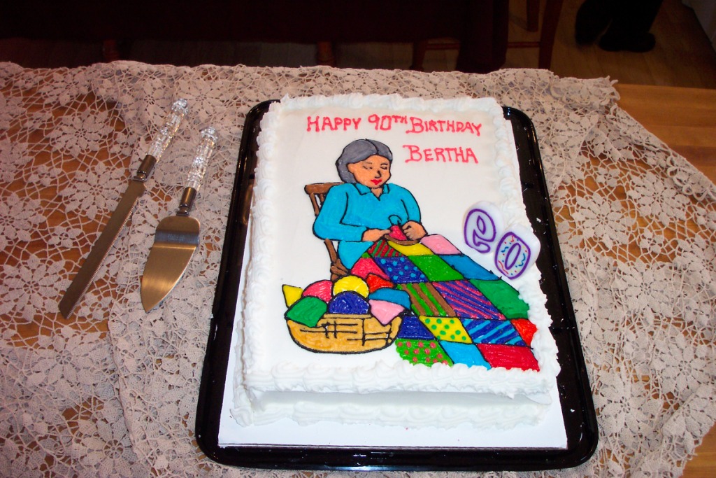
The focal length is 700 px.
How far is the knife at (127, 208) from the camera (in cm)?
85.6
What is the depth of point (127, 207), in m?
0.846
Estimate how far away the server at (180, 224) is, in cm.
83.9
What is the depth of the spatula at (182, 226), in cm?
83.9
